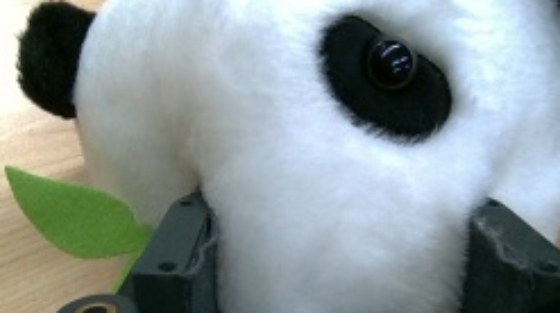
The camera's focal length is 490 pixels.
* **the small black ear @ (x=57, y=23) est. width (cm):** 1.7
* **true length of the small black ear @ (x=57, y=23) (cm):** 2.9
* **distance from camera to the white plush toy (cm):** 9.8
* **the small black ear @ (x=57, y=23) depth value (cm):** 13.0
